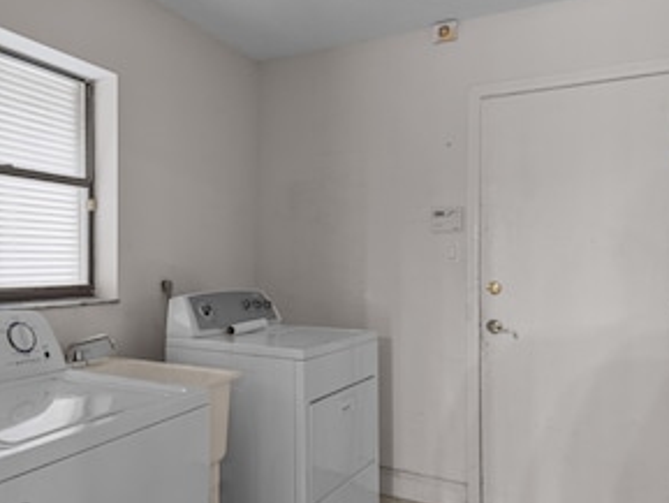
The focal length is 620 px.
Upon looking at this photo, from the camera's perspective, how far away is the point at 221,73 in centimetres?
326

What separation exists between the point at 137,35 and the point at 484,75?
1.62m

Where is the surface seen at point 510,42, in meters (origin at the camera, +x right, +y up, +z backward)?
(0.76, 0.95, -3.14)

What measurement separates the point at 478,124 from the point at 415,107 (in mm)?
319

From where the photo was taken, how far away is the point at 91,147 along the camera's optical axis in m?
2.53

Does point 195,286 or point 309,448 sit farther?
point 195,286

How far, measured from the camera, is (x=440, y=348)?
3175mm

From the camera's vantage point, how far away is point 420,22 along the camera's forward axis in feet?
10.5

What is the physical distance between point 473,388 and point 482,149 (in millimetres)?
1134

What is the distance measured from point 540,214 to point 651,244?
1.45 ft

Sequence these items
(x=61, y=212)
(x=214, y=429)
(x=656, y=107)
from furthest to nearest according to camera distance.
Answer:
(x=656, y=107)
(x=61, y=212)
(x=214, y=429)

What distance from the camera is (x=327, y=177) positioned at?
3434 mm

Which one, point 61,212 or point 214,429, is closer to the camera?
point 214,429

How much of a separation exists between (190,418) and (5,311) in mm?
654

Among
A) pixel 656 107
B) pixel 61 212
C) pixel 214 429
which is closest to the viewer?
pixel 214 429

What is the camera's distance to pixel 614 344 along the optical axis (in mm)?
2930

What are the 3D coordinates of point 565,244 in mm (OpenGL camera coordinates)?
(980, 17, -3007)

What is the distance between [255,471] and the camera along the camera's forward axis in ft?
7.39

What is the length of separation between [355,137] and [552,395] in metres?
1.57

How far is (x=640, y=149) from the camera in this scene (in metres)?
2.92

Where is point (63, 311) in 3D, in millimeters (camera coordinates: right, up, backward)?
(-1039, -228, -2194)

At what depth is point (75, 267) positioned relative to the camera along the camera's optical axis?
8.07ft
